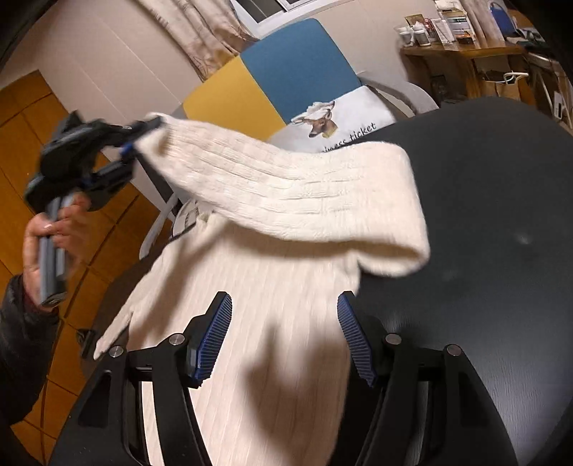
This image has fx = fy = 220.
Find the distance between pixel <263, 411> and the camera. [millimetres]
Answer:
approximately 135 mm
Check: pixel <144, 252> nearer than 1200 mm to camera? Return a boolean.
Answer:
true
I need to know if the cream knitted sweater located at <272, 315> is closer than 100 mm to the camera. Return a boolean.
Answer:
false
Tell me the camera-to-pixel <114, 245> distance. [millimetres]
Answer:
approximately 1159 mm
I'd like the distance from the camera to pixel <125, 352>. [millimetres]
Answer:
approximately 60 mm
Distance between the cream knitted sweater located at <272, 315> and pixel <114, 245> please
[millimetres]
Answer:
approximately 1477 mm
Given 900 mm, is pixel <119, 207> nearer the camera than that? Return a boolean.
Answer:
false
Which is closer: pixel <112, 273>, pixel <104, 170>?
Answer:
pixel <104, 170>
